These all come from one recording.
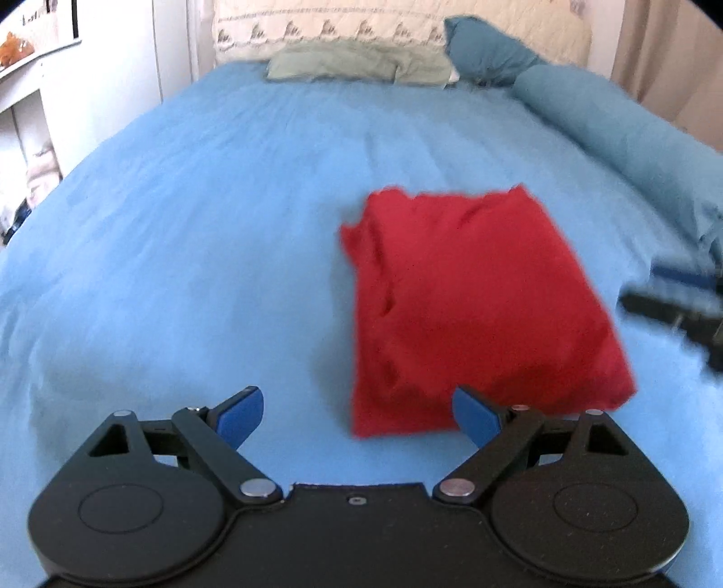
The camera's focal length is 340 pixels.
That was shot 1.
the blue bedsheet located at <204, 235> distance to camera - 29.6 centimetres
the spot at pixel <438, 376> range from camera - 18.9 centimetres
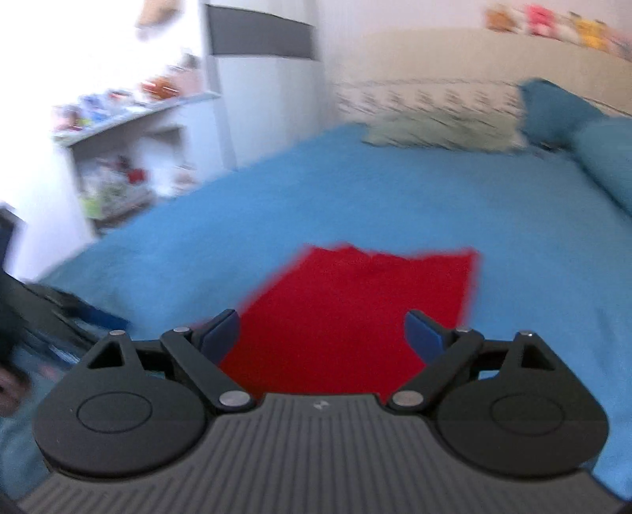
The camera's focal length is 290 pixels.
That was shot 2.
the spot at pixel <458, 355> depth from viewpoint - 7.5 centimetres
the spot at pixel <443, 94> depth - 121.0 centimetres
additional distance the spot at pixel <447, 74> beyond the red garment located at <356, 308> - 83.9 centimetres
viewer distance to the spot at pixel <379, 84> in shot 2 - 137.4 centimetres
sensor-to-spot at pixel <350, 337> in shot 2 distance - 28.7 centimetres
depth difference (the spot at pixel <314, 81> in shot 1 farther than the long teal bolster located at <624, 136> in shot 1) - 34.9 centimetres
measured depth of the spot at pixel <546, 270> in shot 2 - 34.2 centimetres
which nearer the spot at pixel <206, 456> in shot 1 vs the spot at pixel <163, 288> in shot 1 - the spot at pixel <206, 456> in shot 1
